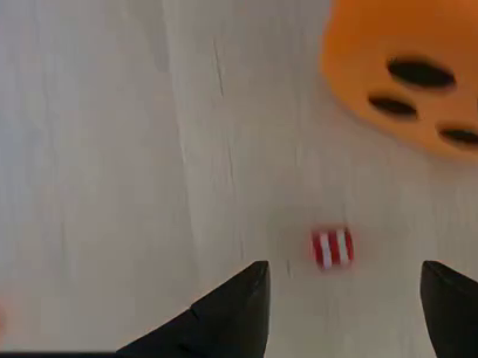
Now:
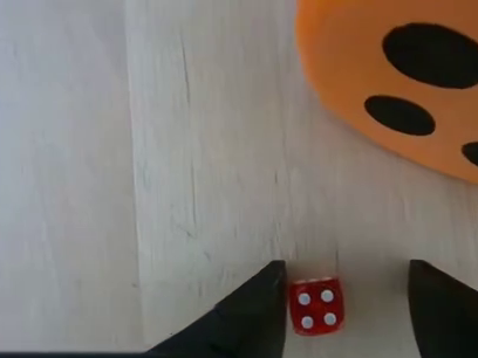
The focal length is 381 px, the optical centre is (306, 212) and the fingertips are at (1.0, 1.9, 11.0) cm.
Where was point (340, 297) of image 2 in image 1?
[350, 241]
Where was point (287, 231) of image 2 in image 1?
[305, 195]
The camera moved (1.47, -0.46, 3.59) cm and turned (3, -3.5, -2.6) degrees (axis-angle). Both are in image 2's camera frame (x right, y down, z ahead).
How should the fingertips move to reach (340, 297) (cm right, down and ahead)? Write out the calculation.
Match in image 1: (350, 241)
Lens distortion: small
With the camera's turn undone = (350, 241) rotated by (-3, 3.5, 2.6) degrees = (372, 264)
Parallax in y = 264 - 297 = -33 px
Pixels from centre = 264 - 212 = 52 px
Depth = (focal length * move down - pixels from centre * move ahead) / parallax = (381 * (-0.46) - 52 * 3.59) / (-33) = (-175.26 - 186.68) / (-33) = -361.94 / (-33) = 11.0 cm
Right of the camera = (x - centre x) * depth / focal length = (340 - 306) * 11.0 / 381 = 1.0 cm
Down from the camera = (y - centre y) * depth / focal length = (297 - 212) * 11.0 / 381 = 2.5 cm
Offset = (right, down, depth) - fingertips = (1.0, 2.5, 11.0) - (1.0, 1.9, 11.0) = (0.0, 0.6, 0.0) cm
Would closing now pinch that exact spot? yes
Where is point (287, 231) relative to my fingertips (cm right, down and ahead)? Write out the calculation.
Match in image 1: (305, 195)
Lens distortion: small
With the camera's turn undone = (305, 195) rotated by (-3, 3.5, 2.6) degrees = (329, 215)
Parallax in x = 329 - 287 = 42 px
Pixels from centre = 329 - 306 = 23 px
Depth = (focal length * move right - pixels from centre * move ahead) / parallax = (381 * 1.47 - 23 * 3.59) / 42 = (560.07 - 82.57) / 42 = 477.5 / 42 = 11.4 cm
Right of the camera = (x - centre x) * depth / focal length = (287 - 306) * 11.4 / 381 = -0.6 cm
Down from the camera = (y - centre y) * depth / focal length = (231 - 212) * 11.4 / 381 = 0.6 cm
Offset = (right, down, depth) - fingertips = (-0.6, 0.6, 11.4) - (1.0, 1.9, 11.0) = (-1.6, -1.3, 0.4) cm
Would closing now pinch that exact spot? maybe
